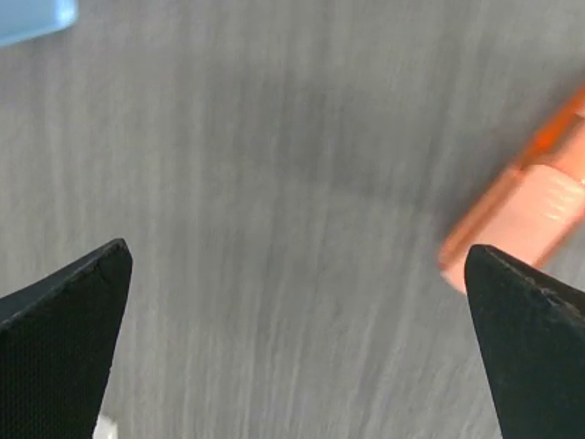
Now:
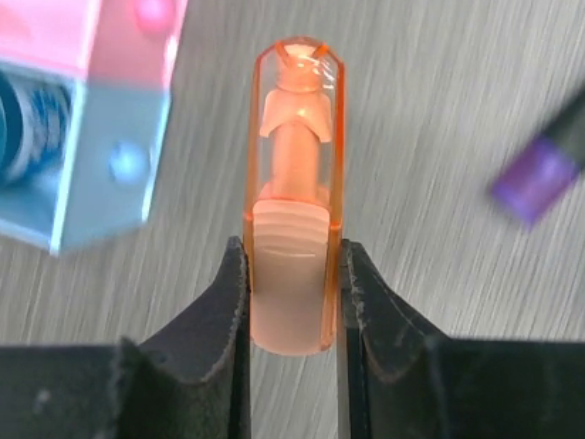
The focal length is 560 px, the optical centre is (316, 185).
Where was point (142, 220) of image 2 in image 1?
[69, 28]
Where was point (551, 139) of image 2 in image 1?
out of view
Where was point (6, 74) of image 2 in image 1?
out of view
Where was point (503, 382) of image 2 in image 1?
on the gripper
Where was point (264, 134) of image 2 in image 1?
moved
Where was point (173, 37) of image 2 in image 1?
out of view
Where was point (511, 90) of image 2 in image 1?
out of view
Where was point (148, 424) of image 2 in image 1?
on the gripper
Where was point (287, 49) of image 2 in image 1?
moved
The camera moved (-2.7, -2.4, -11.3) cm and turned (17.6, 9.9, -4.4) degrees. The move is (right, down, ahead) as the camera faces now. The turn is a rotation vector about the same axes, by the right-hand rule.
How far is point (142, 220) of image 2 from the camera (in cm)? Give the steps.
In image 1: (69, 28)
Lens distortion: small
Without the rotation = (69, 28) rotated by (-17.6, -9.9, 4.4) degrees = (-36, 175)
Disparity in x = -36 - 142 = -178 px
Pixels from centre = -36 - 316 = -352 px
Depth = (focal length * move right - pixels from centre * move ahead) / disparity = (560 * (-2.7) - (-352) * (-11.3)) / (-178) = (-1512 - 3977.6) / (-178) = -5489.6 / (-178) = 30.8 cm
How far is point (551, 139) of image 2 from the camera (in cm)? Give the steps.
In image 1: out of view, so can't triangulate
Depth: about 25.2 cm
